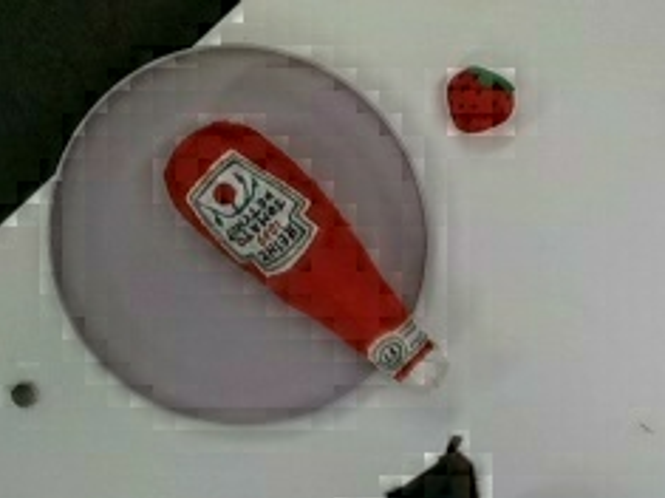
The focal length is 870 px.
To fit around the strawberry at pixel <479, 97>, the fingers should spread 1.7 in.
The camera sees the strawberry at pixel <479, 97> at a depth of 22.2 in.
